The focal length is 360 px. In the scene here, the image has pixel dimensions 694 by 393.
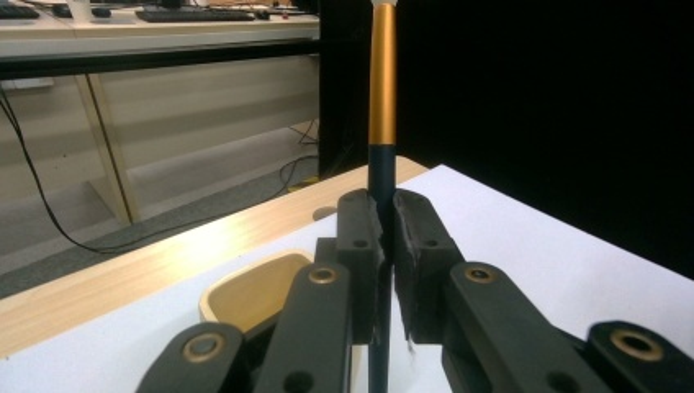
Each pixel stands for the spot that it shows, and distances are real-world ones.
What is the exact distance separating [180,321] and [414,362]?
21.2 centimetres

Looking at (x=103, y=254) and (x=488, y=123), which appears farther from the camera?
(x=103, y=254)

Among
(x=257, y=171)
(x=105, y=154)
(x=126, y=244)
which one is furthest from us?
(x=257, y=171)

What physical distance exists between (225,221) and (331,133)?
1.047 meters

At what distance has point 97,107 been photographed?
1136mm

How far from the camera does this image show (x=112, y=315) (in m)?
0.318

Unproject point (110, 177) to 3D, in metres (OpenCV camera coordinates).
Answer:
(-0.848, -0.066, 1.263)

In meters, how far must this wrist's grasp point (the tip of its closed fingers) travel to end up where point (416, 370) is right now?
0.242

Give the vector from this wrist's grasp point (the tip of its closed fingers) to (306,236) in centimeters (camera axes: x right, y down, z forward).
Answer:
(-5.9, 4.3, 32.3)

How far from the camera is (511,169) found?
105.5 cm

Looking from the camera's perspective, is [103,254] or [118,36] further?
[103,254]

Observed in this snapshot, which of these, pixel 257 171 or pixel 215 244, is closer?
pixel 215 244

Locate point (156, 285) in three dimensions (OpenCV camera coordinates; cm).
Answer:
(-20.3, 9.6, 37.7)

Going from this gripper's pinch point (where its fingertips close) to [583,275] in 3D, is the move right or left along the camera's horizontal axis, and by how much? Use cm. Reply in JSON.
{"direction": "right", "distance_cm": 27.3}

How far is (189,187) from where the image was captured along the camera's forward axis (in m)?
1.645

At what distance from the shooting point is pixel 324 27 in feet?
4.066

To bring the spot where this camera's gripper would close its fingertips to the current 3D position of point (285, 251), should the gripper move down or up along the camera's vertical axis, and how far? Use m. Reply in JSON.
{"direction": "down", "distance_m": 0.033}

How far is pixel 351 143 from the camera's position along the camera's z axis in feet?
5.075

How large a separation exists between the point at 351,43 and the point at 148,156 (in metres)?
0.867

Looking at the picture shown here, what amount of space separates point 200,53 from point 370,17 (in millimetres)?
648

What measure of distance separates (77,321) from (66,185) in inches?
42.42

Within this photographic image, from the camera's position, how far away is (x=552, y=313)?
0.369m

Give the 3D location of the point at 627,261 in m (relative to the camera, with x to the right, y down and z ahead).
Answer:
(0.361, 0.084, 0.452)

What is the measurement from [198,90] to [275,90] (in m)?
0.363

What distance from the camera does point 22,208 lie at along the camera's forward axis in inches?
47.42

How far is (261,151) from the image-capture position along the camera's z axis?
1943 millimetres

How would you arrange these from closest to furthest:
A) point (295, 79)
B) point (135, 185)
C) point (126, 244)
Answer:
point (126, 244), point (135, 185), point (295, 79)
